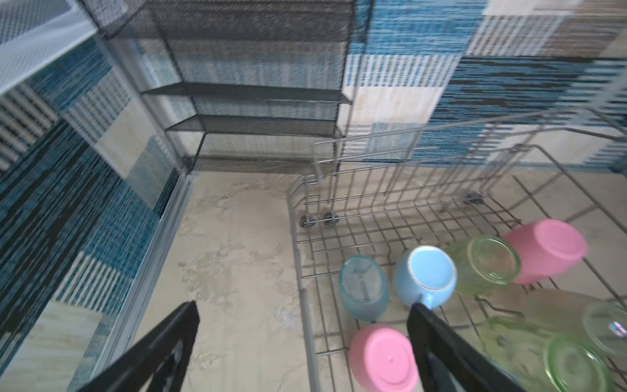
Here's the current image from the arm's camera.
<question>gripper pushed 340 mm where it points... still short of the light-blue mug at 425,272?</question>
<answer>No.</answer>
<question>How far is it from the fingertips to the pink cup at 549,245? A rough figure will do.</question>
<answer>411 mm.</answer>
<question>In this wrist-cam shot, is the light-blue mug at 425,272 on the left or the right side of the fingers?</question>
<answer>Right.</answer>
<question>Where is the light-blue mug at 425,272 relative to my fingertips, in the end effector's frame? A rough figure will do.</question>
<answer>Right: 170 mm / down: 137 mm / forward: 152 mm.</answer>
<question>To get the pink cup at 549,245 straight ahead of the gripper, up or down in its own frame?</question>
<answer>Down.</answer>
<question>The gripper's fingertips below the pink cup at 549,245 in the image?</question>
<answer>Yes.</answer>
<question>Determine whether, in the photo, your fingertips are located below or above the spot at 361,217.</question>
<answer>Below.</answer>
